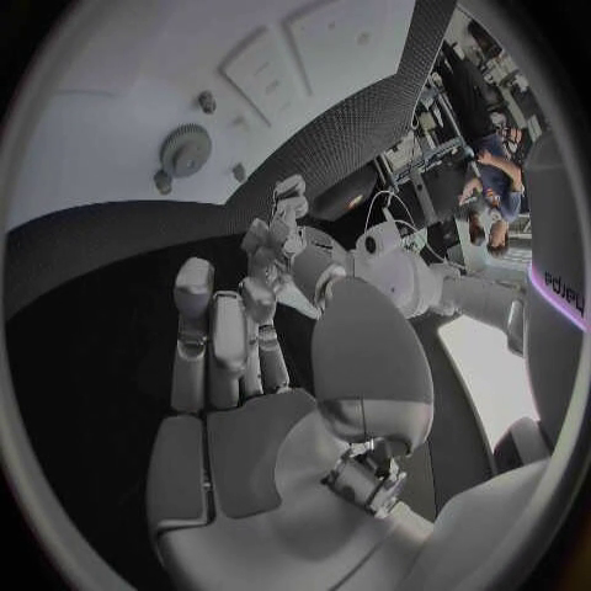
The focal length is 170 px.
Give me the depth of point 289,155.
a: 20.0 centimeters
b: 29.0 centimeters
b: 29.0 centimeters
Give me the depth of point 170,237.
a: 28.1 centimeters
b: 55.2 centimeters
a: 28.1 centimeters
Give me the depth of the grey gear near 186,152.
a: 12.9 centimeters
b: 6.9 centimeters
a: 12.9 centimeters
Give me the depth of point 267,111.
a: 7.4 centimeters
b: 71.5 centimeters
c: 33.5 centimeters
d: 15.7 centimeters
d: 15.7 centimeters
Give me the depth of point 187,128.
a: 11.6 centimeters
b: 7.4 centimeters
a: 11.6 centimeters
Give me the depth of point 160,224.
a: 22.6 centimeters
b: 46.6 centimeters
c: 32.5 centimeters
a: 22.6 centimeters
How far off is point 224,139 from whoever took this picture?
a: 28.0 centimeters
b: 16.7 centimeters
b: 16.7 centimeters
